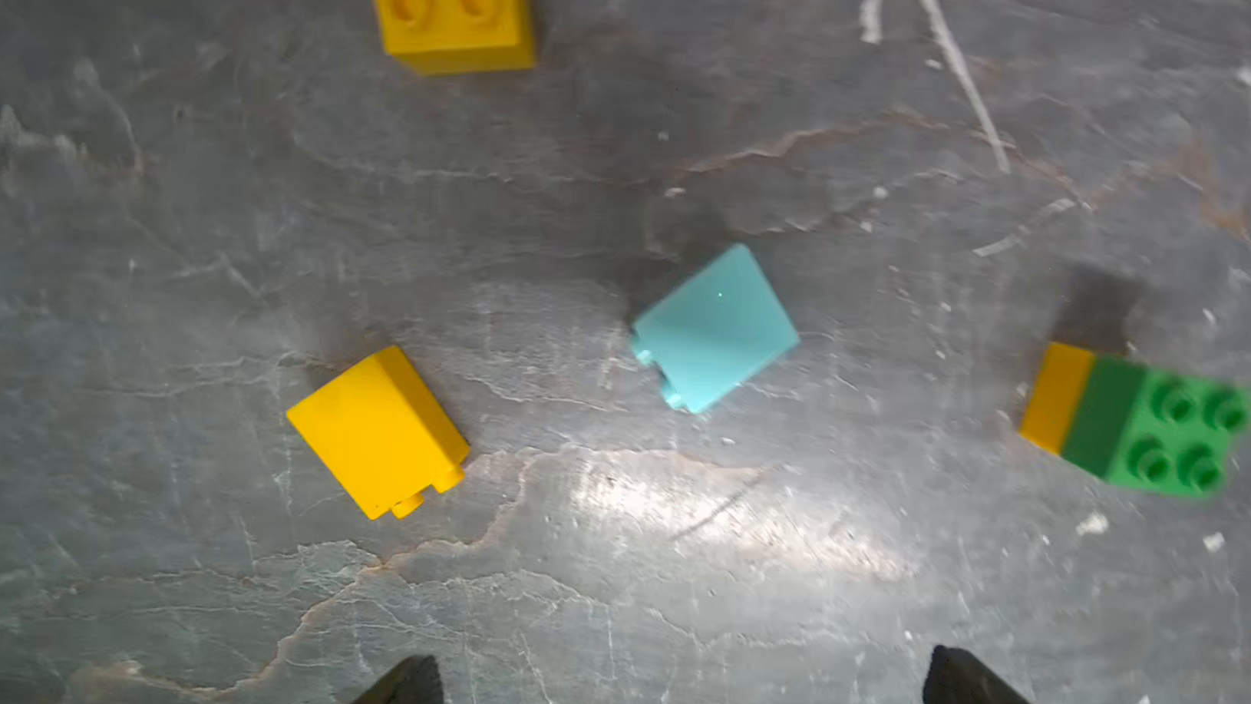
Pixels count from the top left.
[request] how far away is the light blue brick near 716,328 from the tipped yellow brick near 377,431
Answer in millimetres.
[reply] ~103 mm
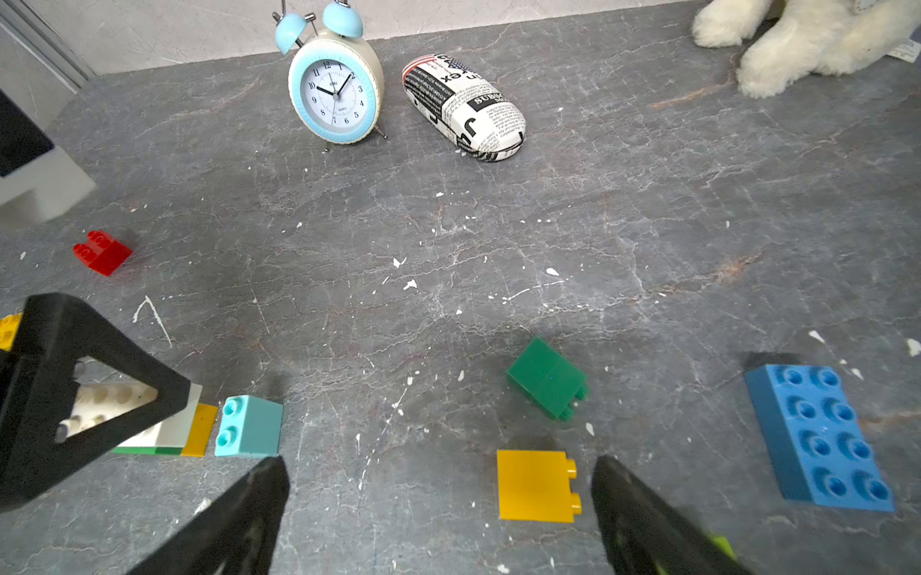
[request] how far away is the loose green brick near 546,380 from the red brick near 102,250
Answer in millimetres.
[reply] ~415 mm
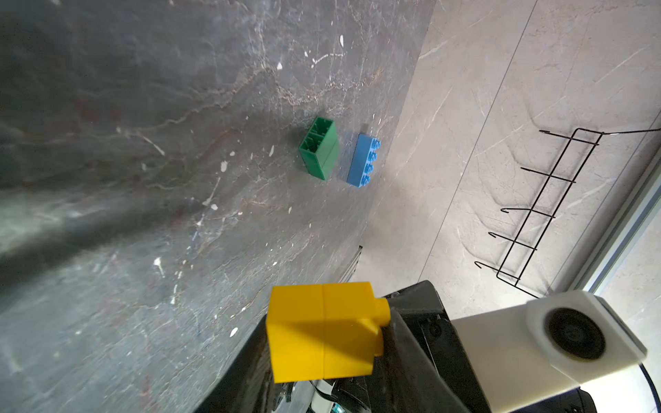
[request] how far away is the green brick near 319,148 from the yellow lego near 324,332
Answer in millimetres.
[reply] ~119 mm
